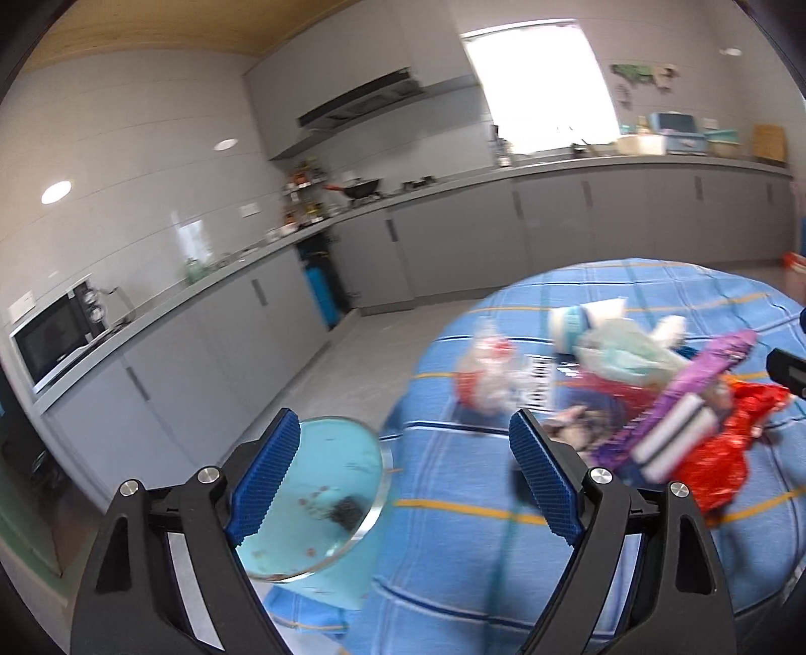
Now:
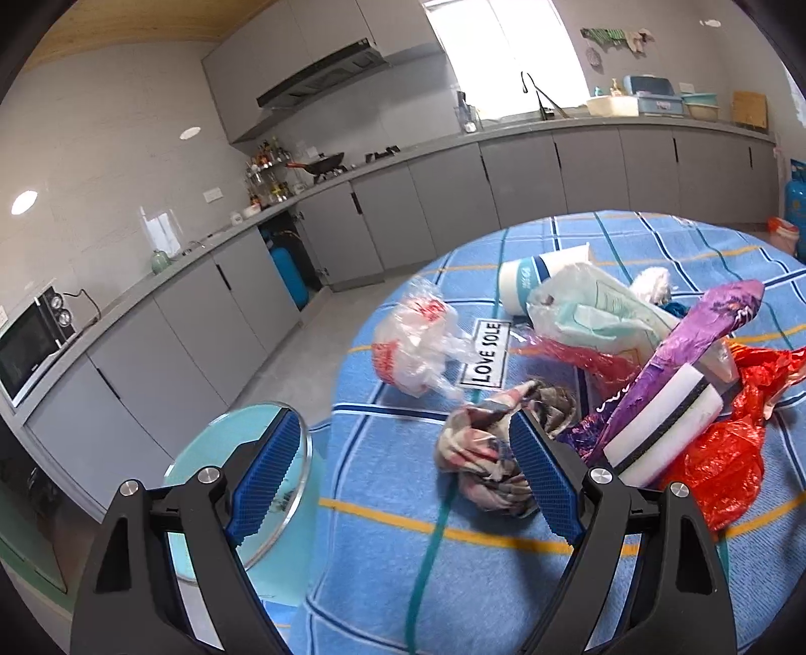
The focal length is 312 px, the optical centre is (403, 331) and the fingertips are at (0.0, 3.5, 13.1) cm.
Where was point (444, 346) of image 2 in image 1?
[510, 377]
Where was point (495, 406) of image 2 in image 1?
[556, 423]
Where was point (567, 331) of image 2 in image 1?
[607, 369]
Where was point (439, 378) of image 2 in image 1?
[507, 402]
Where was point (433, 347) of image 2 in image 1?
[504, 378]
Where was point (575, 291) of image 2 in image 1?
[613, 339]
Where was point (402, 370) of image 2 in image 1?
[482, 395]
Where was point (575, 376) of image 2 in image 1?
[612, 403]
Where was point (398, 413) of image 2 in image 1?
[472, 430]
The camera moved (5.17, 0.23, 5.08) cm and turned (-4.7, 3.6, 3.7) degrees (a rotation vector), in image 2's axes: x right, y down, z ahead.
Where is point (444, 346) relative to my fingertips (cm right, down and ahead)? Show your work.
Same point in image 1: (510, 377)
Lens distortion: too large to triangulate
Estimated depth ≈ 21.0 cm
Right of the camera = (x - centre x) * depth / focal length = (444 - 403) * 21.0 / 312 = 2.8 cm
Down from the camera = (y - centre y) * depth / focal length = (346 - 331) * 21.0 / 312 = 1.0 cm
From the fingertips = (right, down, depth) - fingertips = (2.8, 1.0, 21.0) - (0.0, 3.5, 13.1) = (2.8, -2.5, 7.9) cm
Would the fingertips close on that exact spot? no
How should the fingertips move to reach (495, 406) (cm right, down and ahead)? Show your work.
Same point in image 1: (556, 423)
Lens distortion: too large to triangulate
Estimated depth ≈ 15.2 cm
Right of the camera ≈ 4.7 cm
Down from the camera ≈ 3.9 cm
From the fingertips = (right, down, depth) - fingertips = (4.7, 3.9, 15.2) - (0.0, 3.5, 13.1) = (4.7, 0.4, 2.1) cm
Would the fingertips close on that exact spot? no
